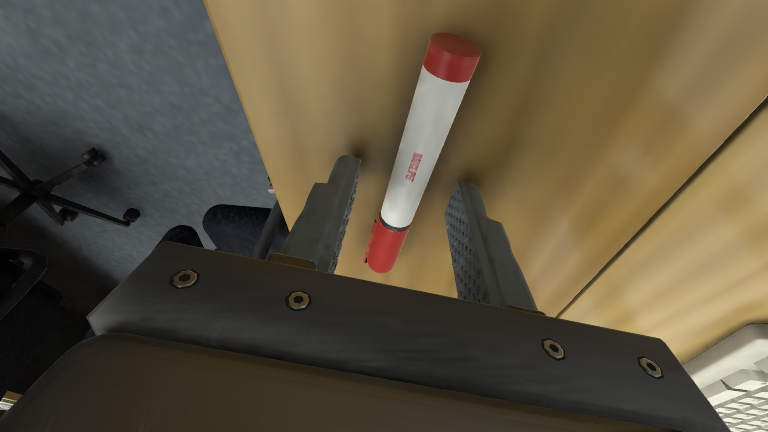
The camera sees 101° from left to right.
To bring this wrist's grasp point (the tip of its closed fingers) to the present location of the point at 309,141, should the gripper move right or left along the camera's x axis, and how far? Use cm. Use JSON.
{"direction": "left", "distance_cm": 4.4}

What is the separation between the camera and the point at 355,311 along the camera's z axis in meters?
0.060

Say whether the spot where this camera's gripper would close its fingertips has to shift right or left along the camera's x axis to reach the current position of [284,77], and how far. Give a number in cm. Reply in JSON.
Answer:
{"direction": "left", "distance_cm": 4.9}

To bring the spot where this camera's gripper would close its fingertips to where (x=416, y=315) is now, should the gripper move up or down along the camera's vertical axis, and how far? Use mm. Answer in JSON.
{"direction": "down", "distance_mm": 33}

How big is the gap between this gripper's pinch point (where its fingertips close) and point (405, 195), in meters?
0.010

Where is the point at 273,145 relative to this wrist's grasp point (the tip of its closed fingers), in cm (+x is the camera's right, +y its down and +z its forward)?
(-6.3, -2.0, 0.1)

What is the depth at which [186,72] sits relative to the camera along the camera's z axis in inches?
36.94

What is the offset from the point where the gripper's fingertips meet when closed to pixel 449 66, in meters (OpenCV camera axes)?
(0.011, -0.033, -0.053)

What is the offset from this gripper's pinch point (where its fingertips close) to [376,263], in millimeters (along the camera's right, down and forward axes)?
(-14, 42, 37)

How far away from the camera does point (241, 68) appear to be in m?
0.125

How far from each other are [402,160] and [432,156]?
0.042 ft

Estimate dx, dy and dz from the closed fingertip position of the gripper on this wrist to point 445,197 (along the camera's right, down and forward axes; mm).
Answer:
(22, 4, 13)

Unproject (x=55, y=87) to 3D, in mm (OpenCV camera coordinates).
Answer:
(-1067, -417, 1034)

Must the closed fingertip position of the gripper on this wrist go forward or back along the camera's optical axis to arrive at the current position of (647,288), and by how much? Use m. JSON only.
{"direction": "forward", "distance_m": 0.053}

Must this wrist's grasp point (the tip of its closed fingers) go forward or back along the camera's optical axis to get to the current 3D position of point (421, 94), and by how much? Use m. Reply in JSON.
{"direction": "back", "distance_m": 0.042}

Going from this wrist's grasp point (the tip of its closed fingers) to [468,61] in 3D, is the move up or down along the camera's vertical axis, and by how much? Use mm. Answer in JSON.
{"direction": "up", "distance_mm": 34}

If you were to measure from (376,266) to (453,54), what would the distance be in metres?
0.126

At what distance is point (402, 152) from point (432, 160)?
0.013 m

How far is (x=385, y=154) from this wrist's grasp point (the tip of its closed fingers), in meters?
0.018

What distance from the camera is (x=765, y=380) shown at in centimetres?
23.8
